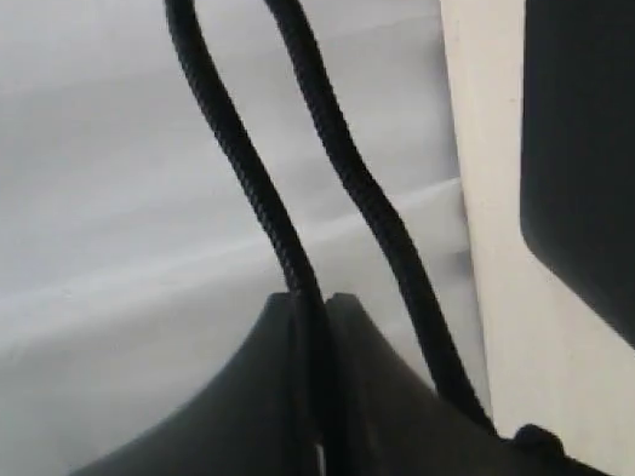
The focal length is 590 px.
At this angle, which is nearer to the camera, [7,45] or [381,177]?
[7,45]

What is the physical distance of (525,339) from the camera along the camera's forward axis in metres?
0.419

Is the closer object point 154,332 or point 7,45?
point 7,45

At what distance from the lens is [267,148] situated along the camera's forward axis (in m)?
0.412

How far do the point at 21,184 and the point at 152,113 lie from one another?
9.3 centimetres

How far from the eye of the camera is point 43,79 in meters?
0.366

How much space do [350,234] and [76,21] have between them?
22.9 centimetres

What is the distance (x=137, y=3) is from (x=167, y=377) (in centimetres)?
26.0

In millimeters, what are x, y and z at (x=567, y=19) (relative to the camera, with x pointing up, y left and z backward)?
(59, -68, -160)

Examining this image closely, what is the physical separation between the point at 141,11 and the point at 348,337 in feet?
1.093

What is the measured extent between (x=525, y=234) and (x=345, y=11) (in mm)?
237

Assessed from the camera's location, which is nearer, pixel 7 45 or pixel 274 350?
pixel 274 350

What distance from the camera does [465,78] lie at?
394 millimetres

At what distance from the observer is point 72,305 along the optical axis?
414 millimetres

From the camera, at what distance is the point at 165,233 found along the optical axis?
16.32 inches

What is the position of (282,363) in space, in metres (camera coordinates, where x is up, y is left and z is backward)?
(-0.018, 0.005, -0.087)

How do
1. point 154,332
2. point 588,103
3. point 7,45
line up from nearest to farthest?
point 588,103
point 7,45
point 154,332

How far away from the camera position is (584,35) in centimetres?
15.5

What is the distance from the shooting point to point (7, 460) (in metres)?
0.427

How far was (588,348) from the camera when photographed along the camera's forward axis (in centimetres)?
33.6

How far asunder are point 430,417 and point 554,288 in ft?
1.015

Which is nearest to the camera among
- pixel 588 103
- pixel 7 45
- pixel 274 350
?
pixel 274 350

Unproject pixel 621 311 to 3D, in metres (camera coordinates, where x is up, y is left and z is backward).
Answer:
(-0.021, -0.087, -0.174)
